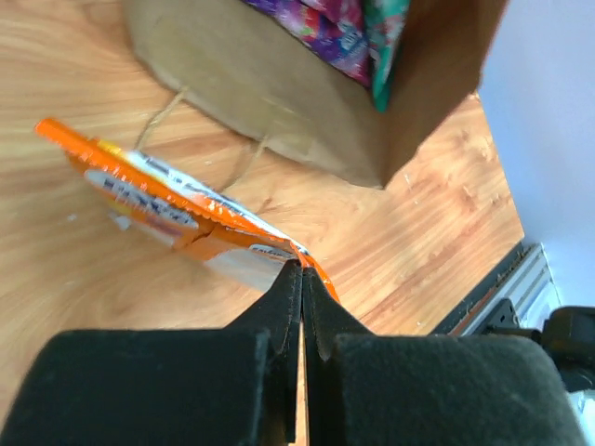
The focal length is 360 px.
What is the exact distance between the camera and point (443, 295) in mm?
458

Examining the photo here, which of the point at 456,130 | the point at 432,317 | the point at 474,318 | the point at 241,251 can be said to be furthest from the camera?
the point at 456,130

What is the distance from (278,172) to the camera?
32.8cm

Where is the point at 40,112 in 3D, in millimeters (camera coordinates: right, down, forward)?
(-162, -70, 220)

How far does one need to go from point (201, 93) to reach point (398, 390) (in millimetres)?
298

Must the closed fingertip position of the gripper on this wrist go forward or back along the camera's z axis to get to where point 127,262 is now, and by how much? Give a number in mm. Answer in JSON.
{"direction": "forward", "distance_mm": 88}

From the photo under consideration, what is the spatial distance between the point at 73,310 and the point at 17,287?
31 mm

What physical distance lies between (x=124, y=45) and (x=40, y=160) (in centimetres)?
10.5

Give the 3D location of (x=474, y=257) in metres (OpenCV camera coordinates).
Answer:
(0.249, 0.046, 0.524)

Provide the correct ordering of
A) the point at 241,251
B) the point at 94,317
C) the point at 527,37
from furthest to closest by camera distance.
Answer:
1. the point at 527,37
2. the point at 94,317
3. the point at 241,251

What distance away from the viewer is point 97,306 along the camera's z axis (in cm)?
22.2

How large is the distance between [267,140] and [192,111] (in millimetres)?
63

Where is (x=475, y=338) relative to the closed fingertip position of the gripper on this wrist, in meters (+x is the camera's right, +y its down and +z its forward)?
(0.018, -0.008, -0.114)

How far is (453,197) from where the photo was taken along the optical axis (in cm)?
51.5

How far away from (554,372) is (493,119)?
0.75 metres

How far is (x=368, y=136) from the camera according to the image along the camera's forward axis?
36.3 cm

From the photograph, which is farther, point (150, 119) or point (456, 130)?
point (456, 130)

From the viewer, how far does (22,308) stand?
0.20 m

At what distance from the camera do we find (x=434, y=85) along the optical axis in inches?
12.14

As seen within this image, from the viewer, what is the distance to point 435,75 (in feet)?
1.03

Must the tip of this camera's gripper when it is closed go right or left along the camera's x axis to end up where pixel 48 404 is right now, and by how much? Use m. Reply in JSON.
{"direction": "left", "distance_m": 0.021}

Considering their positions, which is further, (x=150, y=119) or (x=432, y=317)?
(x=432, y=317)

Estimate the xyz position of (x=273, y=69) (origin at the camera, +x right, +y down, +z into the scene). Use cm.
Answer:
(-2.8, -14.9, 34.2)

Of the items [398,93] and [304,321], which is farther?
[398,93]

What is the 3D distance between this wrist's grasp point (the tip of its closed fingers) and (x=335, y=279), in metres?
0.20

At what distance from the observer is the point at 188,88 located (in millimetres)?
283

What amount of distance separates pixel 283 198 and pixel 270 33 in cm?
16.2
